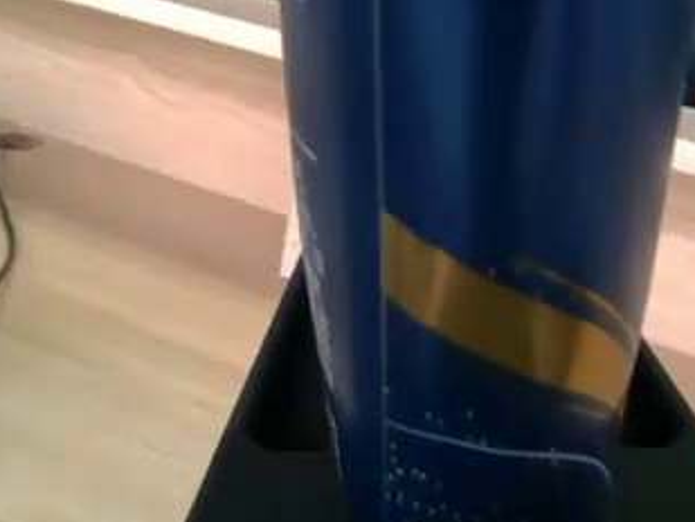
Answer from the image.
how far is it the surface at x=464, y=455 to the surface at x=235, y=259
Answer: 490 mm.
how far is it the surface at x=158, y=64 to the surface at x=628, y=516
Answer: 615 mm.
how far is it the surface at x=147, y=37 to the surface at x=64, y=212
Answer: 167 mm.
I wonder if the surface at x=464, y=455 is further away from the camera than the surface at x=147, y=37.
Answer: Nope.
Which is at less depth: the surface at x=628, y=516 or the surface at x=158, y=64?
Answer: The surface at x=628, y=516.
